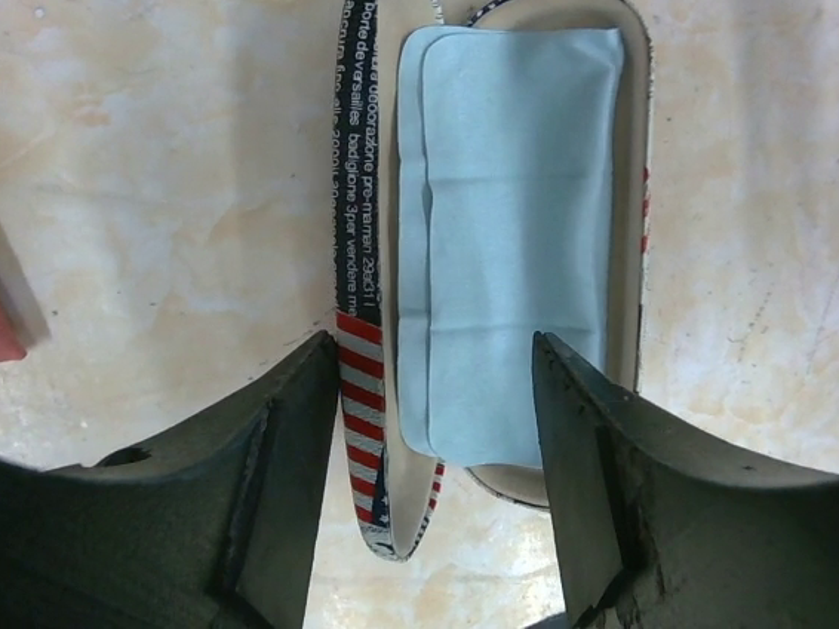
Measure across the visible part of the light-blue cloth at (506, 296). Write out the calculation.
Real span ≈ 12.8 cm
Edge pixels: (504, 461), (511, 31)
Apparent span = √((511 - 504)² + (461 - 31)²) = 430 px
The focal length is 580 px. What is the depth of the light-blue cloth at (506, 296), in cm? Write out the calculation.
Depth = focal length · real span / apparent span = 580 · 12.8 / 430 = 17.3 cm
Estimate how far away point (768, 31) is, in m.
0.224
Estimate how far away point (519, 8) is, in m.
0.169
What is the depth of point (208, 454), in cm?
7.5
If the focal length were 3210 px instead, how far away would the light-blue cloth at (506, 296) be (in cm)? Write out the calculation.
Depth = focal length · real span / apparent span = 3210 · 12.8 / 430 = 95.6 cm
